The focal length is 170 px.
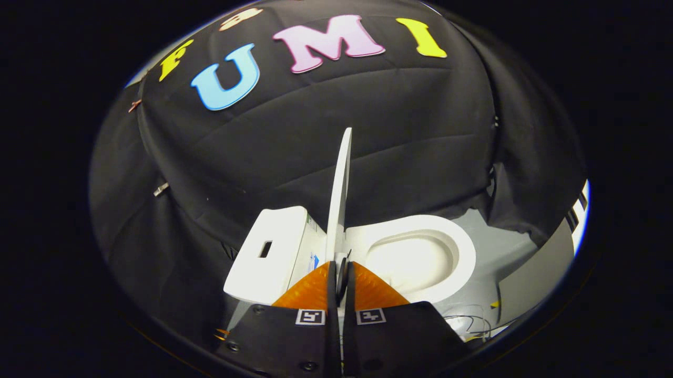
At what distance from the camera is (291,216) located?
0.576 m

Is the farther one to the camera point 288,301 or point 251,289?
point 251,289

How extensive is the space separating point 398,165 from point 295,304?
0.806 m

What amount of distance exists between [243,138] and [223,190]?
0.390 metres

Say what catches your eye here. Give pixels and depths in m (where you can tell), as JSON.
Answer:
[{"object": "tank", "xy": [274, 252], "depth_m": 0.423}, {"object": "grey floor", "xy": [499, 252]}]

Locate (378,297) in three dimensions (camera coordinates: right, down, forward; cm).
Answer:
(2.3, 7.6, 8.4)

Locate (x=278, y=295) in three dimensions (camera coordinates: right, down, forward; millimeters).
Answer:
(-141, 270, 289)

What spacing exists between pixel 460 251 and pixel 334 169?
0.654 m

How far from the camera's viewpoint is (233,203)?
2.811ft

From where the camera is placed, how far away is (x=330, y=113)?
62.2 centimetres

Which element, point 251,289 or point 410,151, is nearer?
point 251,289

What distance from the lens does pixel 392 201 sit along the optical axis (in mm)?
925

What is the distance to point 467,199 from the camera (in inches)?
38.36

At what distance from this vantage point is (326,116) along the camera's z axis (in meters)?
0.629

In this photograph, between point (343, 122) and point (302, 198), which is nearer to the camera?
point (343, 122)

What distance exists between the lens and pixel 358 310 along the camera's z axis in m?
0.070

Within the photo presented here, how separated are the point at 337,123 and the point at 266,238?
567 millimetres

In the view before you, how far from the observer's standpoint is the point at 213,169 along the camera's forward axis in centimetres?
71.5
